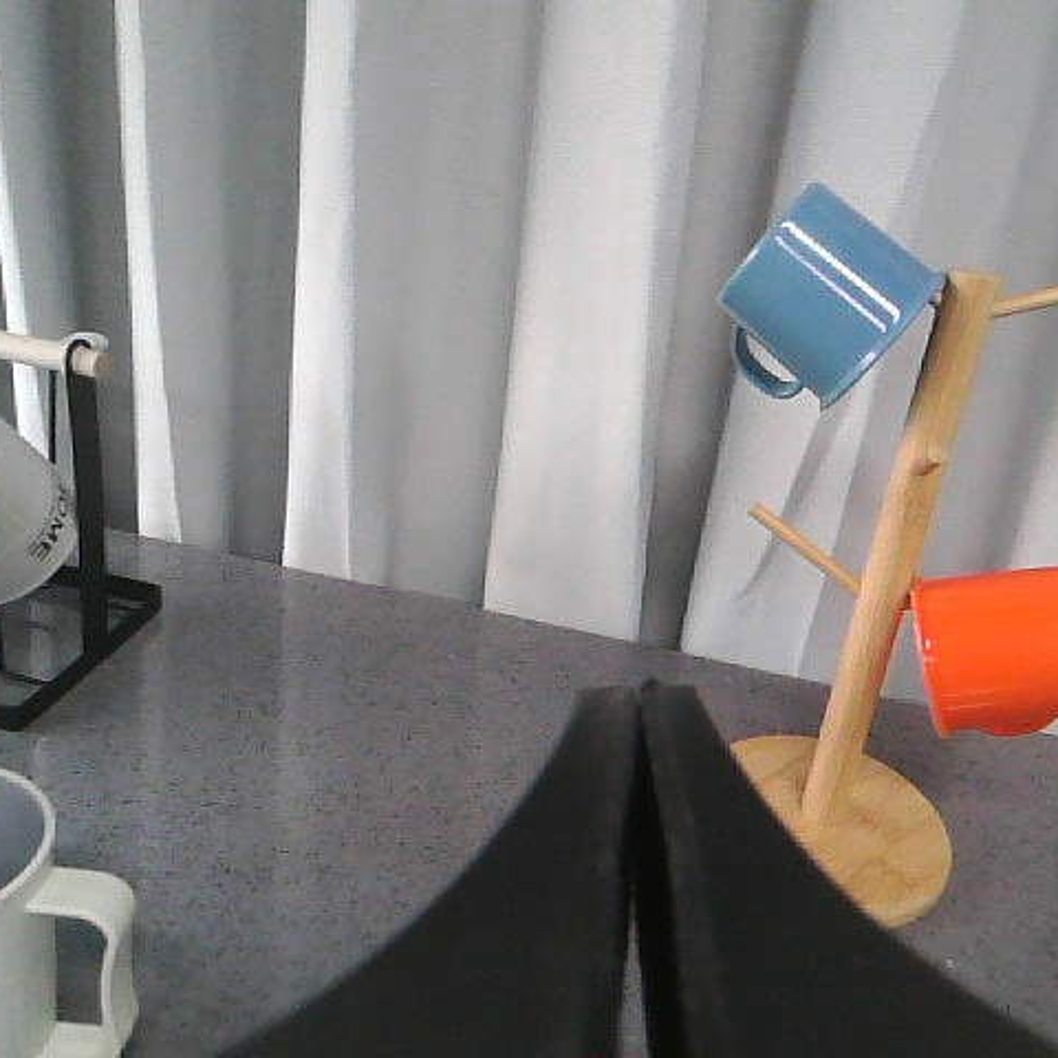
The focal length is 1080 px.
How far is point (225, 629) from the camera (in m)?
0.64
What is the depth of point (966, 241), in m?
0.58
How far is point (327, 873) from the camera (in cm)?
48.4
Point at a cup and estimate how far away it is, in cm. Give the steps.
Pixel: (1006, 662)
Opposite edges: (990, 573), (1017, 734)
Size in the image = √((1017 − 990)² + (734 − 573)²) = 163 px
Physical size ≈ 7.3 cm
Distance = focal length × physical size / size in the image = 1080 × 7.3 / 163 = 48.4 cm
